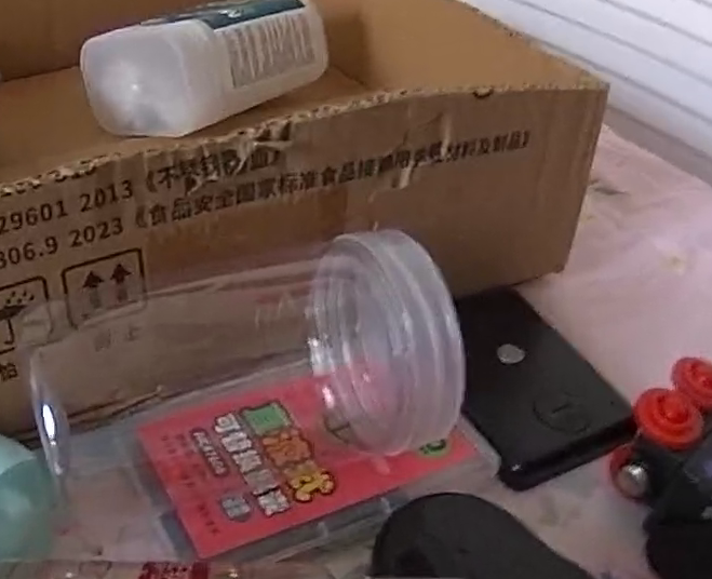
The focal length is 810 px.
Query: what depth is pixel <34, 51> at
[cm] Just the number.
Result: 37.3
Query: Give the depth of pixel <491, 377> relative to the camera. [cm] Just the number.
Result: 23.2
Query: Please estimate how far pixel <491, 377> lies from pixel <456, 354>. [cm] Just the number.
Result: 6.3
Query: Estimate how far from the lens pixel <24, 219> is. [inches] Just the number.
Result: 6.5
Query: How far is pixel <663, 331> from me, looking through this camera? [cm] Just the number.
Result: 27.4
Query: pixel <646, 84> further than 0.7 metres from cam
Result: no
